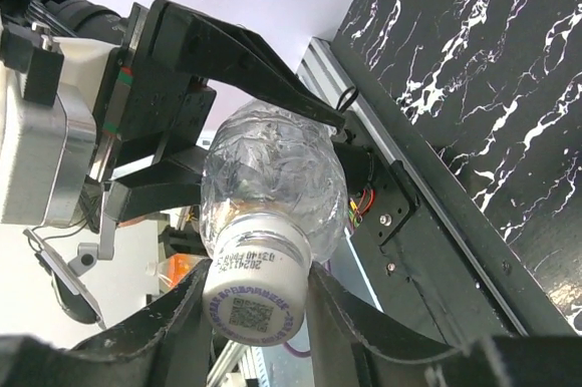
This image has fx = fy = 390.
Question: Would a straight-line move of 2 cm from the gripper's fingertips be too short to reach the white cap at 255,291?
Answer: yes

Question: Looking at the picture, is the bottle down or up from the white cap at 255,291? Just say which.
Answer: up

